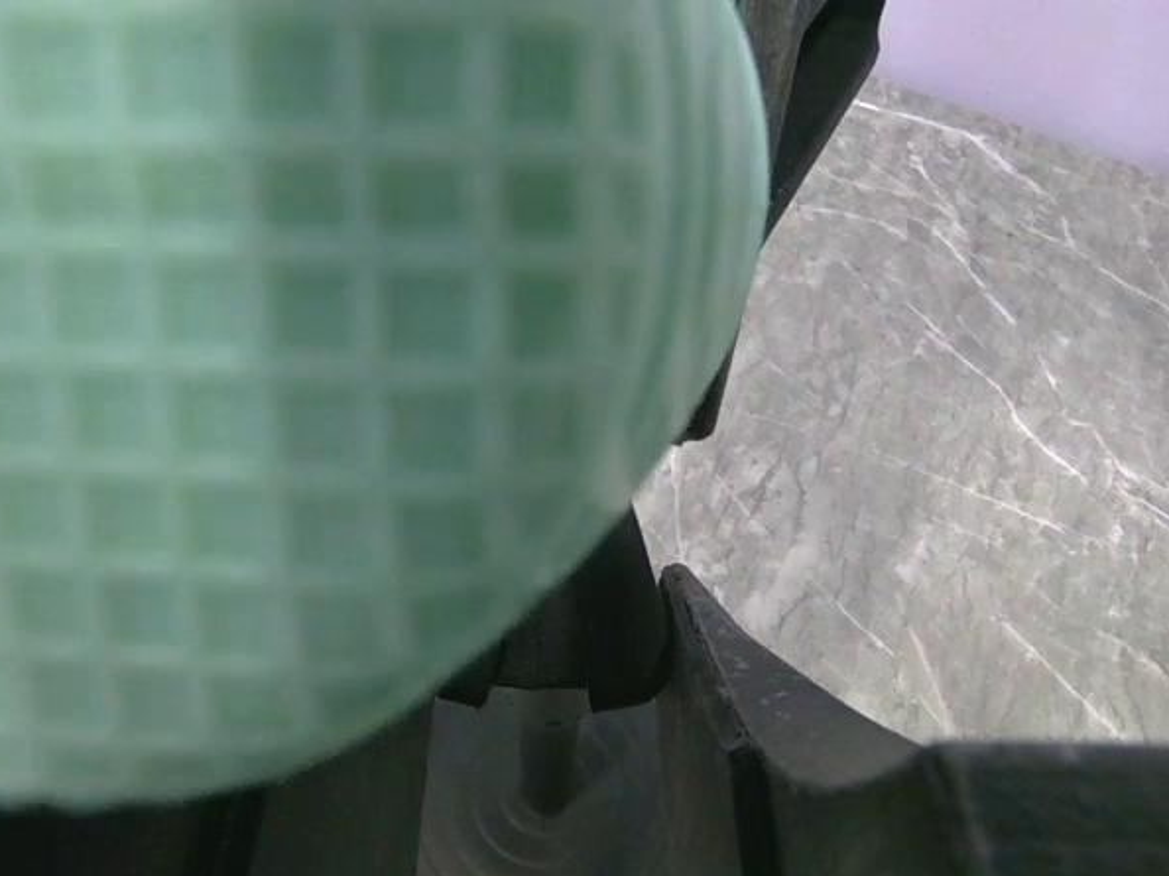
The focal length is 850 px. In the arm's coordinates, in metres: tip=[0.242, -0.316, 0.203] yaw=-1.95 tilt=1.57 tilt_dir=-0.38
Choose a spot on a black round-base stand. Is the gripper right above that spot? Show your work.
Black round-base stand: pixel (542, 841)
Going straight down, the gripper lands at: (566, 850)
Error right in the picture ≈ -0.009 m
Error up in the picture ≈ 0.003 m
Picture right, in the arm's axes = (cos(yaw), sin(yaw)) = (cos(-1.95), sin(-1.95)) = (-0.370, -0.929)
Picture up, in the arm's axes = (-sin(yaw), cos(yaw)) = (0.929, -0.370)
Move = error right × picture right + error up × picture up = -0.009 × (-0.370, -0.929) + 0.003 × (0.929, -0.370) = (0.006, 0.007) m
Goal = tip + move = (0.242, -0.316) + (0.006, 0.007) = (0.248, -0.309) m
Distance to move = √(0.006² + 0.007²) = 0.009 m
Lined up (within 0.02 m)? 0.009 < 0.02, so yes
